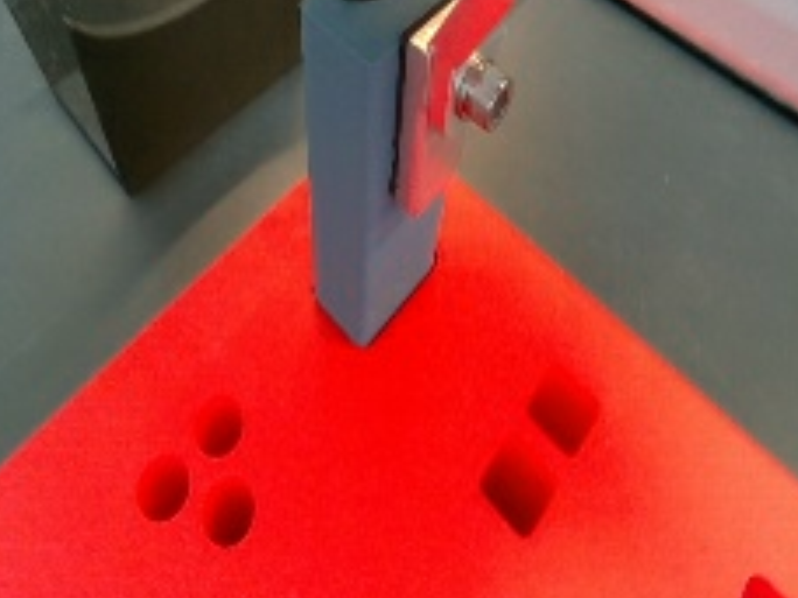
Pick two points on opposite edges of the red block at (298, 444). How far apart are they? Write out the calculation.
True span ≈ 21.8 cm
Edges: (29, 444), (750, 444)
Span in pixels = 750 - 29 = 721 px
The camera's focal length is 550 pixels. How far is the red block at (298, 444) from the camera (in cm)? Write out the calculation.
Distance = focal length * true span / span in pixels = 550 * 21.8 / 721 = 16.6 cm
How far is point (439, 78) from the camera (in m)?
0.12
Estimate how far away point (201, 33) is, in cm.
25.7
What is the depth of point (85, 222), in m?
0.27
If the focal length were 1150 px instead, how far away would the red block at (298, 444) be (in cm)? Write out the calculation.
Distance = focal length * true span / span in pixels = 1150 * 21.8 / 721 = 34.8 cm
